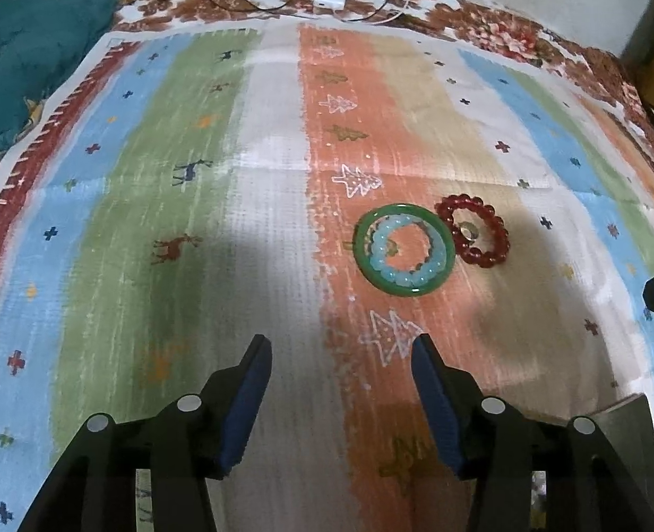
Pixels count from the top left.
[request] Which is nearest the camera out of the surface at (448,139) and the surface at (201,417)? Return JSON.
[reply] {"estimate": "surface at (201,417)"}
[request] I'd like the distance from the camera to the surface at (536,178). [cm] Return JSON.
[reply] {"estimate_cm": 31.4}
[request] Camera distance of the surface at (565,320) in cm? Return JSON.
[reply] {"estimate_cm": 21.8}
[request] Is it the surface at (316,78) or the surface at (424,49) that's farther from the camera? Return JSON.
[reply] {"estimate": "surface at (424,49)"}
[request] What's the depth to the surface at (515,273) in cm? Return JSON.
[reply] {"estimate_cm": 23.8}
